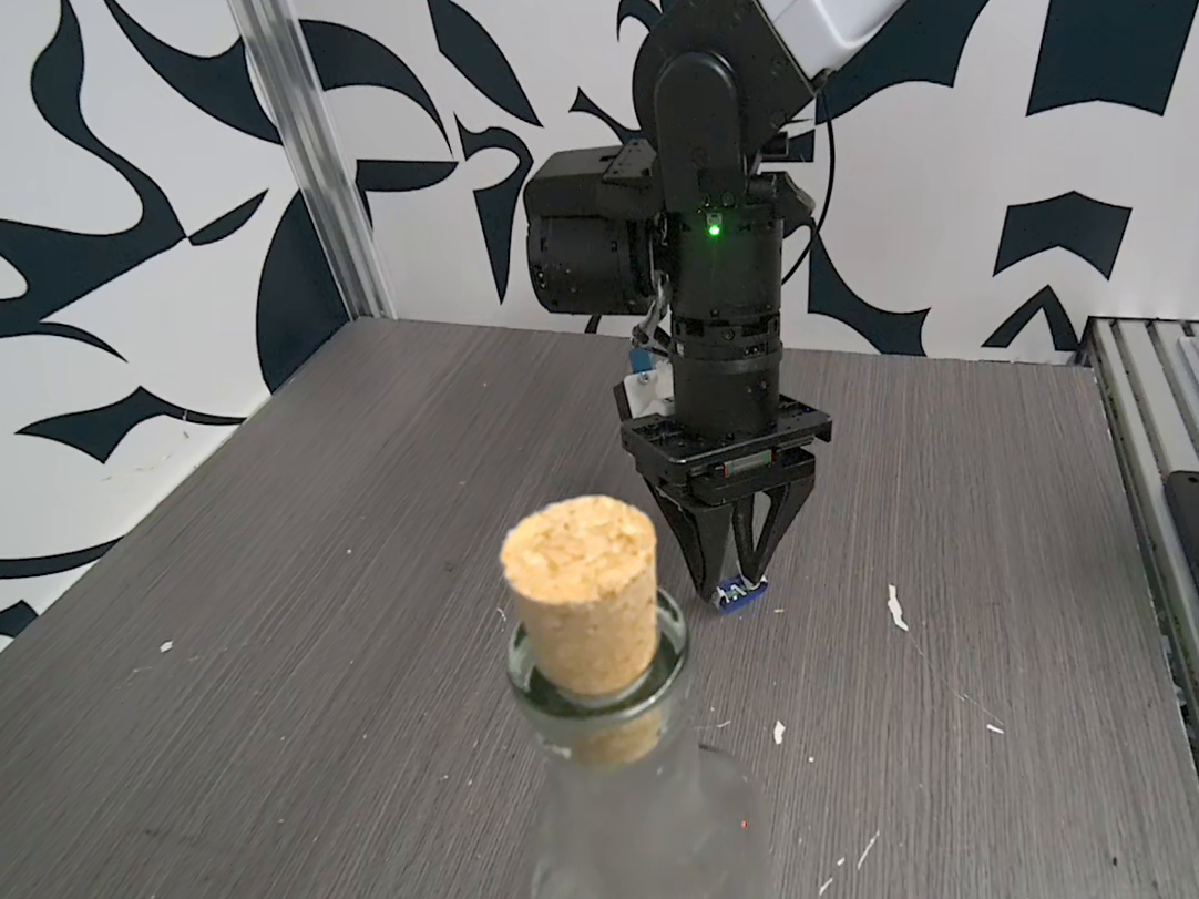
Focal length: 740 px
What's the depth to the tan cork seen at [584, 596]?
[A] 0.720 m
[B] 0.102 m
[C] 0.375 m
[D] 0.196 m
[B]

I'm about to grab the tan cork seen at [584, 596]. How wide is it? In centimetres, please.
2.0 cm

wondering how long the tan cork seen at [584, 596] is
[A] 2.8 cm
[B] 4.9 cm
[A]

